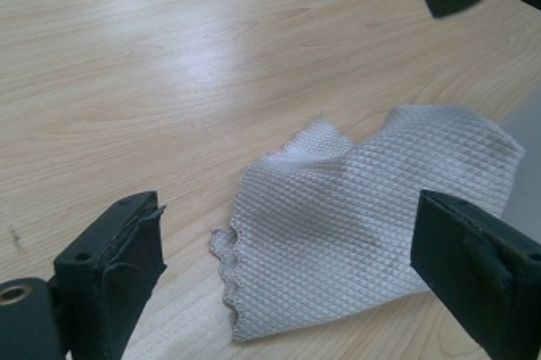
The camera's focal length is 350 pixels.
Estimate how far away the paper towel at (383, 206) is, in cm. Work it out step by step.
Physical size: about 14.2 cm
Endpoints: (214, 249), (513, 174)
Apparent size = sqrt((513 - 214)^2 + (249 - 174)^2) = 308 px
Distance from the camera = focal length * physical size / apparent size = 350 * 14.2 / 308 = 16.1 cm
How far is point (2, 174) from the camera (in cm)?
19.4
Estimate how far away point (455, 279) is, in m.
0.07
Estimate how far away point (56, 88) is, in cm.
23.9
